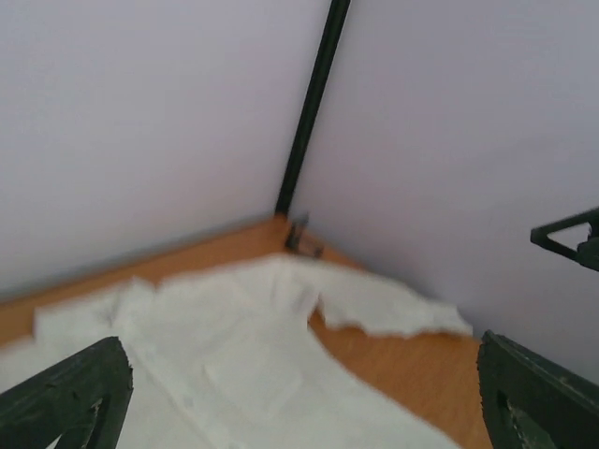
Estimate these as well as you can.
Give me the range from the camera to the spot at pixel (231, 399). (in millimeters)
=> 486 mm
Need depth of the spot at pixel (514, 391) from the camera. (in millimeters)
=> 77 mm
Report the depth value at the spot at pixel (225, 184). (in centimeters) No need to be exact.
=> 82 cm
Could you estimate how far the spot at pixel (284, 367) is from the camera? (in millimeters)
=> 558 mm
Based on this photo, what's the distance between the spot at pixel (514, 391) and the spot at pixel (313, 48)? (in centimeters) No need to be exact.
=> 87 cm
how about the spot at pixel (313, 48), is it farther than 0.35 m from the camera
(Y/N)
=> Y
